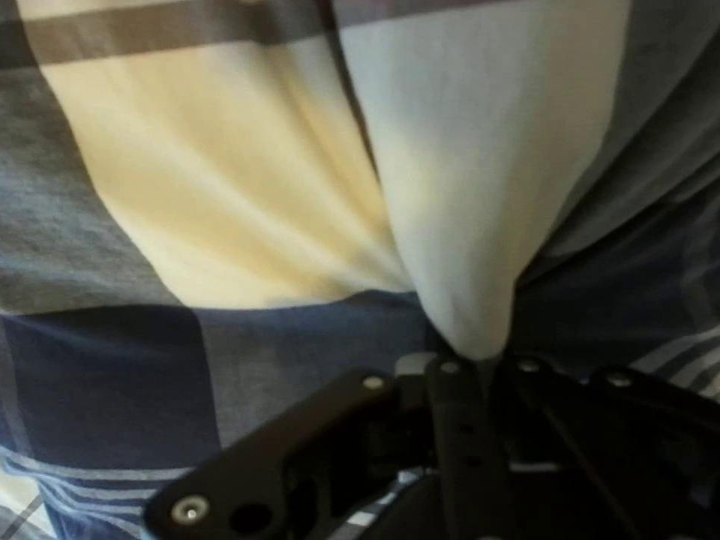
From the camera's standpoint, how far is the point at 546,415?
0.102 m

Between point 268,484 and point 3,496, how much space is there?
64.1 centimetres

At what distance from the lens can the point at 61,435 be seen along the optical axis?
0.163 meters

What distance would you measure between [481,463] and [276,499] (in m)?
0.033

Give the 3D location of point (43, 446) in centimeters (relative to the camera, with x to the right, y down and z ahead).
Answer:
(-9.7, 5.4, 16.8)

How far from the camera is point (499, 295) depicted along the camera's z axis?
118 mm

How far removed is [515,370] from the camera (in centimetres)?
12.6

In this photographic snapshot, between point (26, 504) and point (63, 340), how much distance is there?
22.10 inches

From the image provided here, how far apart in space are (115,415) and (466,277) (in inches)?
4.20

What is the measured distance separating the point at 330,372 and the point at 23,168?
0.083 m

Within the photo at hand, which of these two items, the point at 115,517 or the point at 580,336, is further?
the point at 115,517

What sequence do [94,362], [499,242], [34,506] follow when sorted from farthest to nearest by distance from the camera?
[34,506] → [94,362] → [499,242]

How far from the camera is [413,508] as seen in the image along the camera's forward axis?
0.286 ft

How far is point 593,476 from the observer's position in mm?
85

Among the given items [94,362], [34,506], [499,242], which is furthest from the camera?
[34,506]

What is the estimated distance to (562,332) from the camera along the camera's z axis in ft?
0.438

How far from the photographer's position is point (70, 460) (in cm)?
16.8

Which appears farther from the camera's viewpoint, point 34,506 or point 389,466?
point 34,506

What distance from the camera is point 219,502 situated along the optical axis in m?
0.086

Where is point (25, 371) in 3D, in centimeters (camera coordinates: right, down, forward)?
(-9.5, 2.9, 15.6)

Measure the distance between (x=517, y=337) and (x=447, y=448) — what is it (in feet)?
0.171

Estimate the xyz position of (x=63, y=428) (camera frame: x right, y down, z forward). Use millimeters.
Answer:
(-87, 47, 162)

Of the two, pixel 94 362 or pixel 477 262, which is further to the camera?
pixel 94 362
